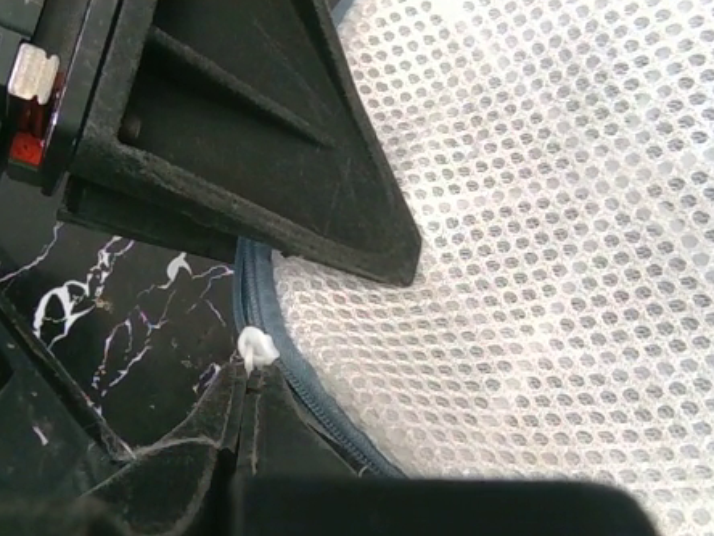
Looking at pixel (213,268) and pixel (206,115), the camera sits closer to pixel (206,115).
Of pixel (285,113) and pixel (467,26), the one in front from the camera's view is pixel (285,113).
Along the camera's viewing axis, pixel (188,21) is 13 centimeters out.
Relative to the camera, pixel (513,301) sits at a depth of 14 centimeters.
